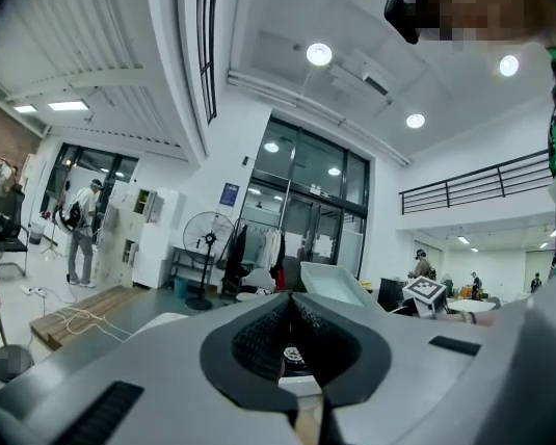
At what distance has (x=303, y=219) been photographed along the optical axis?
3.981 m

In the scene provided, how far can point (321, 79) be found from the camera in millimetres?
3308

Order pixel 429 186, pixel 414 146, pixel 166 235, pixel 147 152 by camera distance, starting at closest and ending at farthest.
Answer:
pixel 166 235
pixel 147 152
pixel 429 186
pixel 414 146

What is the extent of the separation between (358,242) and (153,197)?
17.082 ft

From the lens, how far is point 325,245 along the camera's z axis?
409.7cm

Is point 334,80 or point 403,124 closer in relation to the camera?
point 334,80

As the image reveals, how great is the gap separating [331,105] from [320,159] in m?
1.885

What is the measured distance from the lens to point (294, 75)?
3.476m

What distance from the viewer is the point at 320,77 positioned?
127.77 inches

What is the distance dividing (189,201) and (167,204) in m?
0.473

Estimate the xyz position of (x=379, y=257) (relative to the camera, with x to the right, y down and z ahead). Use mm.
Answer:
(3093, 1090, 4213)

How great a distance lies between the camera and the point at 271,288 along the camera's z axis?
218.4 cm

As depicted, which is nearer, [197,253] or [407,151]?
[197,253]

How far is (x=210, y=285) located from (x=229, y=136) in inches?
128.72

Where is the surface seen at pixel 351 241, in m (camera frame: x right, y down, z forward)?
(2.203, 0.589, 4.406)

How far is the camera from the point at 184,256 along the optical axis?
2.833 m

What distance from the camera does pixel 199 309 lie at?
81.35 inches

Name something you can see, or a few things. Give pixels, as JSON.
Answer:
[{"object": "lifted pan", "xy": [331, 284]}]
